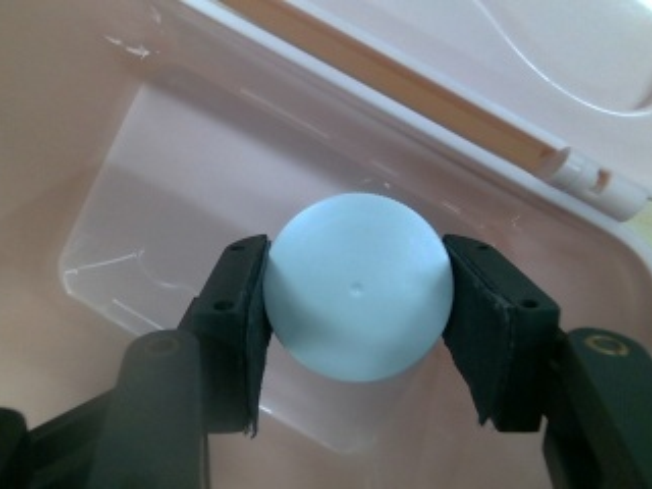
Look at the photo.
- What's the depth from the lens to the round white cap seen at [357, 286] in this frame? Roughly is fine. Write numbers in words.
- Nine centimetres.
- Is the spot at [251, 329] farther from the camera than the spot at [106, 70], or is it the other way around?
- The spot at [106, 70].
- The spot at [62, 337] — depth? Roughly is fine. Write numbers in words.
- Twenty-two centimetres.
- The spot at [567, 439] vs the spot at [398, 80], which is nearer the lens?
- The spot at [567, 439].
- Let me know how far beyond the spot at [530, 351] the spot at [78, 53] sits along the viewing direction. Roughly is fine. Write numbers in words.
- Twelve centimetres.
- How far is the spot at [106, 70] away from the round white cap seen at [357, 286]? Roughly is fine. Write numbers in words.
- Nineteen centimetres.
